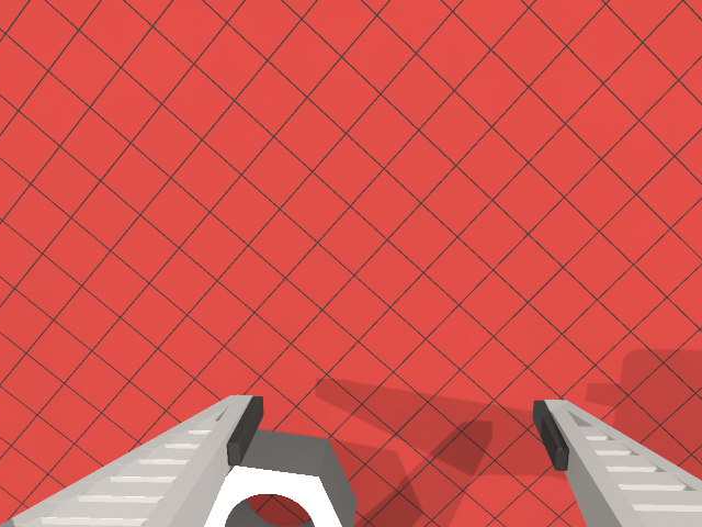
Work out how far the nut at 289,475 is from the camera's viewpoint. About 12.4 centimeters
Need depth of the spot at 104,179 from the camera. About 13.2 centimeters
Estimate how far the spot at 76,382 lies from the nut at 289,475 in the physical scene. About 6.0 centimeters
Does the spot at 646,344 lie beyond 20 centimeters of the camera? No
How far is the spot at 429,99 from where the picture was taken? About 12.2 centimeters
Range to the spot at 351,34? About 12.1 centimeters
